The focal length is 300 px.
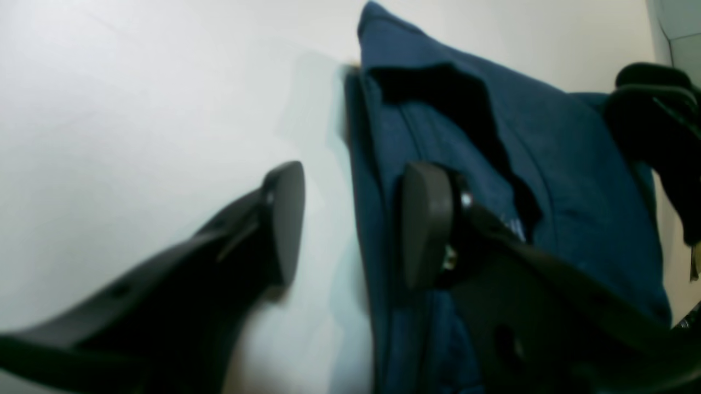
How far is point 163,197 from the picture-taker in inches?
3.72

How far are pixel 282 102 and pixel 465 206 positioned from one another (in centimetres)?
7.6

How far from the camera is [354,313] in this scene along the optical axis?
12.8 centimetres

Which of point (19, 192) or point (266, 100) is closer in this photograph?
point (19, 192)

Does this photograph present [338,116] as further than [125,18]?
Yes

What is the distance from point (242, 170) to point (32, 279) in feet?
0.211

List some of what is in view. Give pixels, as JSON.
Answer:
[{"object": "shirt", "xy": [548, 163]}]

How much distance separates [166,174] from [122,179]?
1.1 cm

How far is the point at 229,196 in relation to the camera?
4.08 inches

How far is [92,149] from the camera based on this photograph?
0.086 metres

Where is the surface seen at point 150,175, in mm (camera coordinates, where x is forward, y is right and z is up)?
(93, -65, 8)

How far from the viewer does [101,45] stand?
0.087m

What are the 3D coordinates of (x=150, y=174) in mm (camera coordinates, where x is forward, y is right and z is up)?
(93, -65, 8)

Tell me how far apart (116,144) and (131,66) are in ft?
0.081

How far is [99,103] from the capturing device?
8.7cm

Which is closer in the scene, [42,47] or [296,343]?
[42,47]

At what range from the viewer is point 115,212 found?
8.9cm

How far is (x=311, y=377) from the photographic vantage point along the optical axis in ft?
0.394
